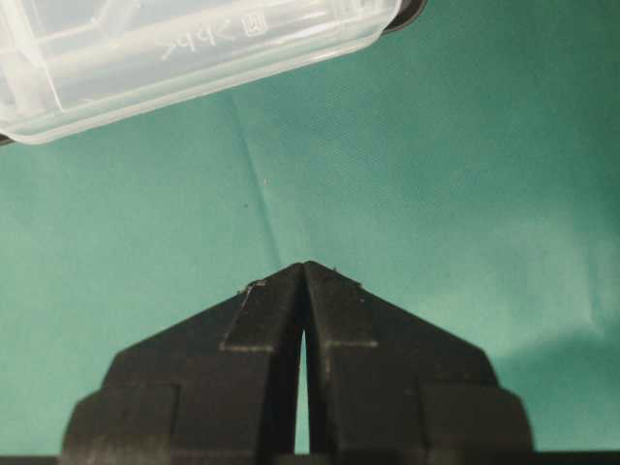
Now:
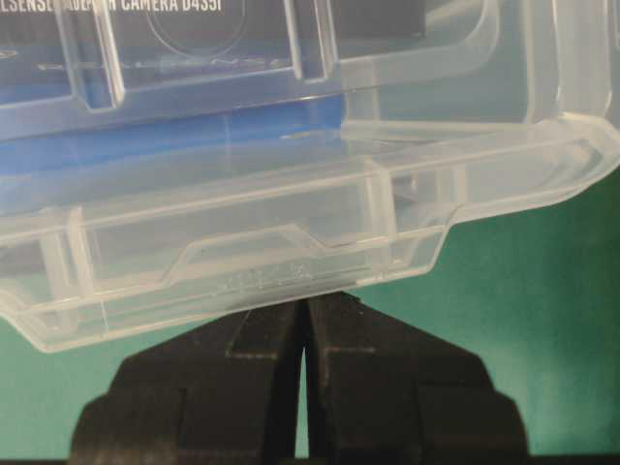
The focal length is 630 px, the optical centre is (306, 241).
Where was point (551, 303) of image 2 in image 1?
[580, 133]
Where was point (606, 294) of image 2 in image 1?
out of view
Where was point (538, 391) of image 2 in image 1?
[577, 231]
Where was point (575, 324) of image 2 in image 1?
[610, 152]
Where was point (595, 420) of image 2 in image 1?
out of view
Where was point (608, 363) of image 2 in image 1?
out of view
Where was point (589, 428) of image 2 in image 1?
out of view
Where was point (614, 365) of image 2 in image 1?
out of view
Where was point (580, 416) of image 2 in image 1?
out of view
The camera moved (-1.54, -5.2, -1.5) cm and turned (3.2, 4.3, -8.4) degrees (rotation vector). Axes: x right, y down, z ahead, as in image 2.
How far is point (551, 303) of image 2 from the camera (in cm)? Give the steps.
Same point in image 1: (580, 133)
Lens distortion: small
With the camera's turn undone = (580, 133) rotated by (-3.2, -4.3, 8.4) degrees = (534, 208)
Disparity in y = 208 − 303 = -95 px
Pixels from centre = 208 − 241 = -33 px
Depth = (focal length × move down − pixels from centre × move ahead) ÷ disparity = (630 × (-5.2) − (-33) × (-1.5)) ÷ (-95) = (-3276 − 49.5) ÷ (-95) = -3325.5 ÷ (-95) = 35.0 cm
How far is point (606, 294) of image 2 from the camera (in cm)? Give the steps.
Same point in image 1: out of view, so can't triangulate
Depth by eye ≈ 35.4 cm
